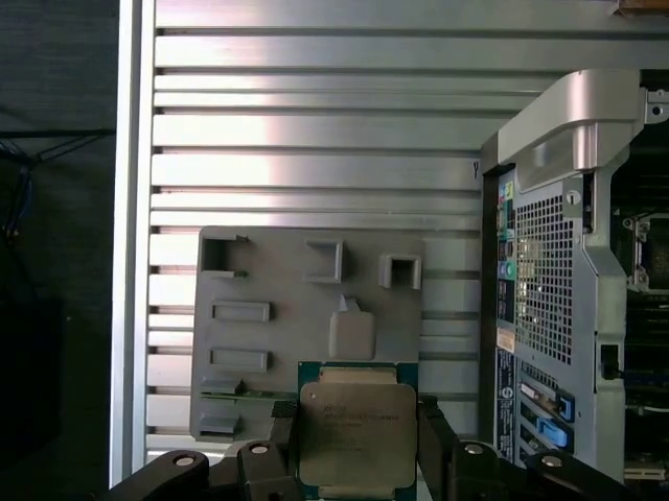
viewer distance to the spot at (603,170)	0.247 metres
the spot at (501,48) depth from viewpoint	0.407 metres
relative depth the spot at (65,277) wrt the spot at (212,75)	0.862 metres
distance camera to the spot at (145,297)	0.411 metres
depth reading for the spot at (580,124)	0.241 metres
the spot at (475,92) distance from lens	0.407 metres
